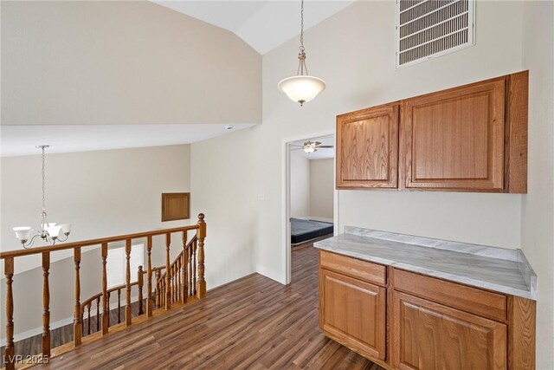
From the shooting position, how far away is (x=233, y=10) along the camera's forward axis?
315 cm

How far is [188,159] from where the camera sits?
6004 millimetres

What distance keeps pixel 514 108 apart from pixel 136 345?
3370mm

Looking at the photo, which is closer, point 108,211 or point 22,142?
point 22,142

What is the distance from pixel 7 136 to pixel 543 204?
4200 mm

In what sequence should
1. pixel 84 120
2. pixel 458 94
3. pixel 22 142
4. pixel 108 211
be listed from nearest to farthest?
pixel 458 94 → pixel 84 120 → pixel 22 142 → pixel 108 211

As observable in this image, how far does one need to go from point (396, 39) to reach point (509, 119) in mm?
1351

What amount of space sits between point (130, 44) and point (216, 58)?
3.51 feet

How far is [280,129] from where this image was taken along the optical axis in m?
3.61

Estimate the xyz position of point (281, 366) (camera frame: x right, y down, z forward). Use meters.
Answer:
(0.04, 1.44, 2.00)

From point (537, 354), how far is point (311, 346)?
4.96ft

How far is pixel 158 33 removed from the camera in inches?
113

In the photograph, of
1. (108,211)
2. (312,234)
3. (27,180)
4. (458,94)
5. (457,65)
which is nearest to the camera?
(458,94)

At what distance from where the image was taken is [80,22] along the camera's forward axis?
2.41 metres

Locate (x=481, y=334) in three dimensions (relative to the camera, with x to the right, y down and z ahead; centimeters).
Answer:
(116, 85, 142)

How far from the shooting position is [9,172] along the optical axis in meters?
4.03

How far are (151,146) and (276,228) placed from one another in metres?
3.57

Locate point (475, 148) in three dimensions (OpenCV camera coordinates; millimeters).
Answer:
(1319, -241, 1660)

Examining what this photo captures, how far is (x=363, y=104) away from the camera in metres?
2.67

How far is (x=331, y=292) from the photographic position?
7.08 feet

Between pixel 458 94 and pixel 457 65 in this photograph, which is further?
pixel 457 65

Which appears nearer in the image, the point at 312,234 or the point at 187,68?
the point at 187,68

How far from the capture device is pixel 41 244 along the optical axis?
438 centimetres
